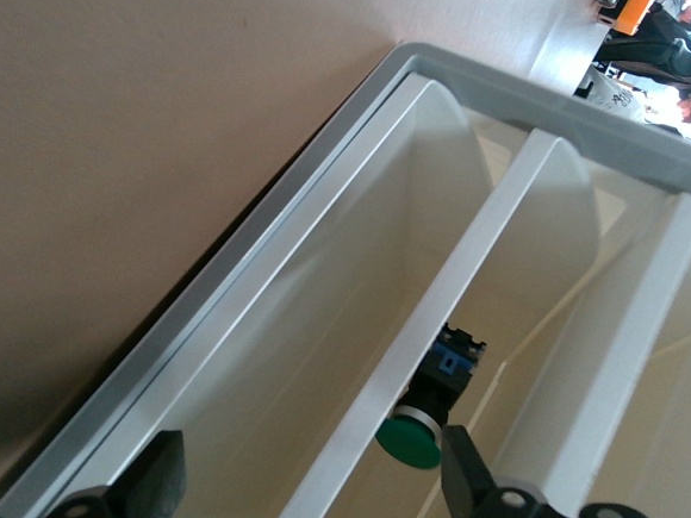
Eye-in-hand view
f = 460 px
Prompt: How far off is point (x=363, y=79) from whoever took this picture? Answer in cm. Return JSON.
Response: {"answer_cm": 22.3}

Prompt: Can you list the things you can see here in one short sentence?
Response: I can see a container with pale dividers, a push button with a green cap, two black gripper fingers, a brownish surface and some background clutter.

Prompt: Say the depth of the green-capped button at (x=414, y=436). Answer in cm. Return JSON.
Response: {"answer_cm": 22.1}

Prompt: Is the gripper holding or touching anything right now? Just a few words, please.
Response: It doesn't appear to be holding anything.

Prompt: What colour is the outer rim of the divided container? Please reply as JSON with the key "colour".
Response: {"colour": "grey"}

